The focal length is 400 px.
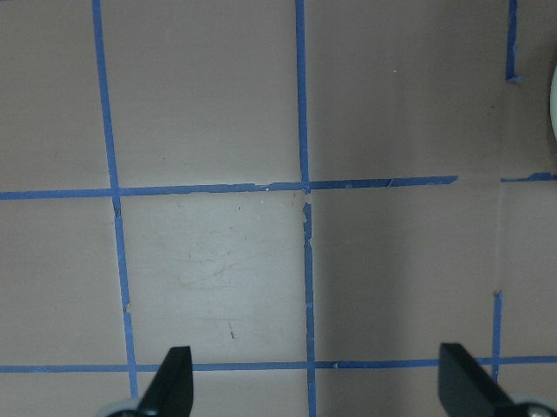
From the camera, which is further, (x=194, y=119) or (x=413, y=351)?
(x=413, y=351)

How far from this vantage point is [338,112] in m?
0.483

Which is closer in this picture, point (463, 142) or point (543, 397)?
point (463, 142)

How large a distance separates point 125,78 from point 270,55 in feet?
0.576

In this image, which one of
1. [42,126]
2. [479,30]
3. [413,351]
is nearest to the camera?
[479,30]

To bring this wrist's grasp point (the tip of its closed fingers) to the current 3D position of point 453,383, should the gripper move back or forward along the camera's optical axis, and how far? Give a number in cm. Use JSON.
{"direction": "back", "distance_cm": 2.8}

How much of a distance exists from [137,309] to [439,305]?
39.2 centimetres

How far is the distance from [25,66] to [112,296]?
30.4cm

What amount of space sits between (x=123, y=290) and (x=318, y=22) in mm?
413

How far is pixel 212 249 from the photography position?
1.687ft

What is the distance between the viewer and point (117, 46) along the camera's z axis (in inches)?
18.83

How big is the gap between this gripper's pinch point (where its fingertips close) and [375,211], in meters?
0.361

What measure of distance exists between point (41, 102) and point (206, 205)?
236 mm

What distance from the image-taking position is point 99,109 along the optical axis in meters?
0.491

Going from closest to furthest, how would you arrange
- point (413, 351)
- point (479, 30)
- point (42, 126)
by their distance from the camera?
point (479, 30) → point (42, 126) → point (413, 351)

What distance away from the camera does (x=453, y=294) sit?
0.515 m

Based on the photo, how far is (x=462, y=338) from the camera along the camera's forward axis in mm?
524

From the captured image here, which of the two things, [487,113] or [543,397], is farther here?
[543,397]

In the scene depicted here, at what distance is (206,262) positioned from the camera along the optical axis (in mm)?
517

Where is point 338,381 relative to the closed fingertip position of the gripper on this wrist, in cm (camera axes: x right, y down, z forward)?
(6.4, 17.2, 37.8)

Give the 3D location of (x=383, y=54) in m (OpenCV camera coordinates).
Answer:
(0.120, -0.182, 0.471)

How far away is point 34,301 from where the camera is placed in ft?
1.748

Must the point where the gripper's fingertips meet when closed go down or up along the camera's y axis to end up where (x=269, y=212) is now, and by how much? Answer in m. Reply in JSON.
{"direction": "up", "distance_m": 0.055}

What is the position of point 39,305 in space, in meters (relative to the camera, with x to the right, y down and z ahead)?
(-0.320, 0.127, 0.534)

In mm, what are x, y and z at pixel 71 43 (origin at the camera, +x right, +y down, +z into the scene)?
(-249, -198, 479)

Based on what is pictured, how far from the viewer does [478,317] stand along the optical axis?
1.702 ft

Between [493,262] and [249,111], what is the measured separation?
1.172ft
